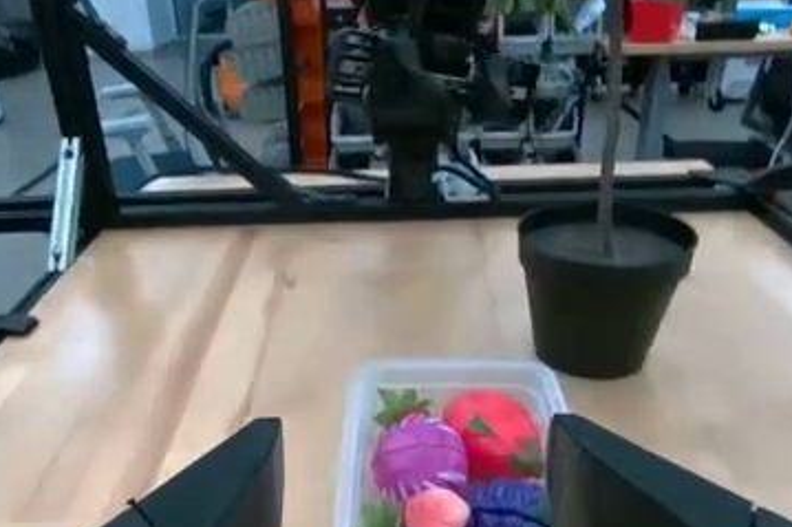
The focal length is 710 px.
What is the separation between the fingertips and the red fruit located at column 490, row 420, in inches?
12.2 inches
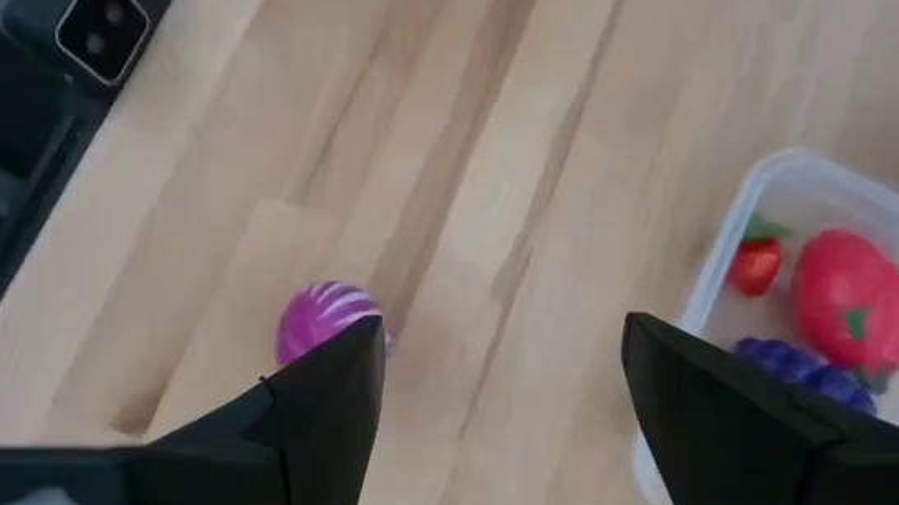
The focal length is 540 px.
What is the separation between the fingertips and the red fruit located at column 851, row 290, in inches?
8.7 inches
